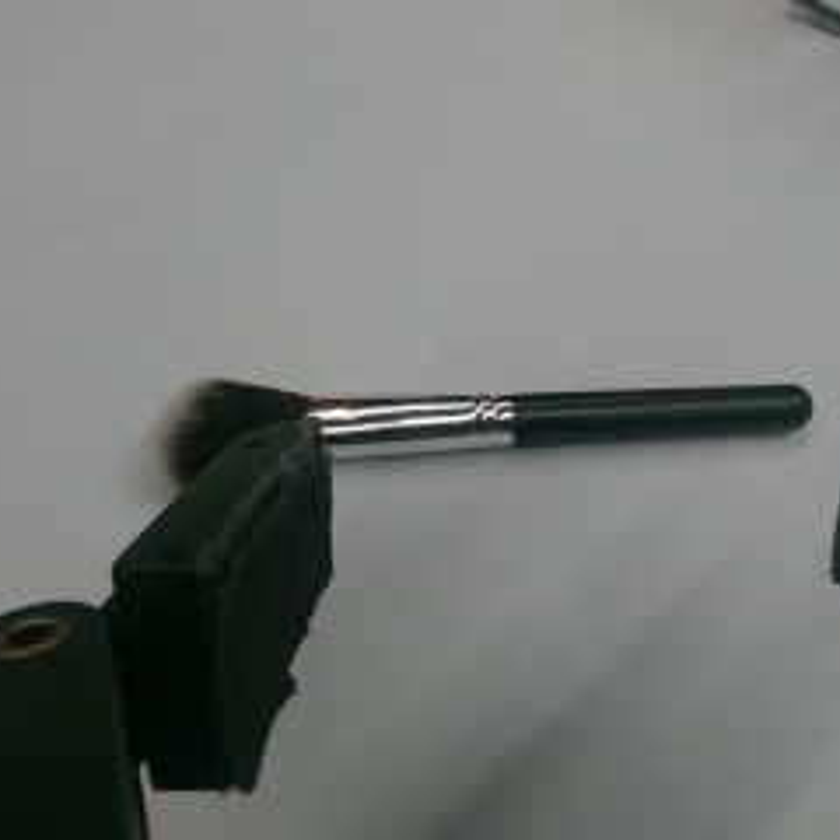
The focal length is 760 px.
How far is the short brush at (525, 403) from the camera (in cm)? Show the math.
Real size ≈ 13.9 cm
Opposite edges: (171, 433), (757, 385)
Size in the image = √((757 - 171)² + (433 - 385)²) = 588 px
Depth = focal length × real size / size in the image = 760 × 13.9 / 588 = 18.0 cm
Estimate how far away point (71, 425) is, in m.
0.173
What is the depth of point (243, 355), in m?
0.189
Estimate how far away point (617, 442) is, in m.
0.181
